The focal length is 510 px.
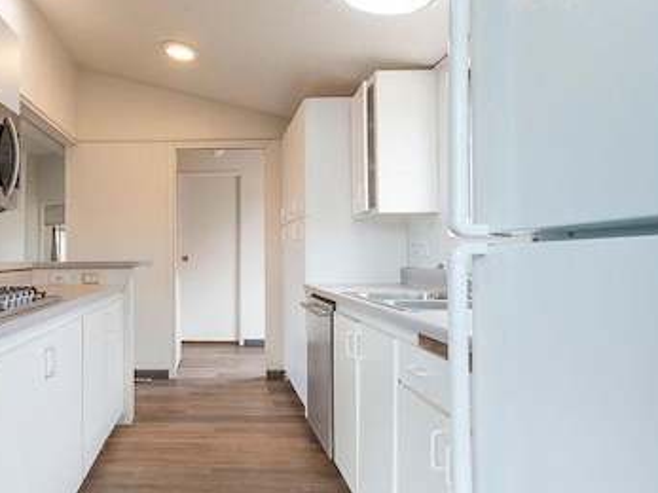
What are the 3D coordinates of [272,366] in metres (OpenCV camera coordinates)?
(-0.51, 1.04, 4.29)

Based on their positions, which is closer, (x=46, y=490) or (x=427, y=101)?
(x=46, y=490)

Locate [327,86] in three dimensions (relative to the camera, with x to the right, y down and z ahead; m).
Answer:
(-0.04, -1.11, 3.61)

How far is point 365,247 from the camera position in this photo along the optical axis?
3.29 m

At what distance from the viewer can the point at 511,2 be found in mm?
730

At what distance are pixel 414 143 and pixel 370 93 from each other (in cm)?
40

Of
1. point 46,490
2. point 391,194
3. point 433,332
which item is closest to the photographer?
point 433,332

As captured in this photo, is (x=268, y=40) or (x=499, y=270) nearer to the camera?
(x=499, y=270)

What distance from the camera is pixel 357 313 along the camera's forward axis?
2.08 m

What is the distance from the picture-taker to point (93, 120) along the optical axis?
401 cm

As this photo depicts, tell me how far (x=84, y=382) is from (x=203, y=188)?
4188mm

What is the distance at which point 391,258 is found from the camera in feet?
10.9

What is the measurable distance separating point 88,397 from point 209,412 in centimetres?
130

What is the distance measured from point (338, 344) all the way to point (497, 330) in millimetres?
1685

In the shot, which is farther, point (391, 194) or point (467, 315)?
point (391, 194)

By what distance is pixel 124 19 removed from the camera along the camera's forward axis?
3.02 meters

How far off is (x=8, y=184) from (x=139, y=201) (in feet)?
7.62

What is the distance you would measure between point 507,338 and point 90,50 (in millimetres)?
3839

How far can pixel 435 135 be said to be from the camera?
286 centimetres

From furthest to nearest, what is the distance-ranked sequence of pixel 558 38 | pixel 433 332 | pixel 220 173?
pixel 220 173
pixel 433 332
pixel 558 38

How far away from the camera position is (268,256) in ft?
14.4

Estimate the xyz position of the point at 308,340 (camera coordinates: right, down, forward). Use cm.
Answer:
(-14, 57, 302)

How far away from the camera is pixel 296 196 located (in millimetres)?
3520
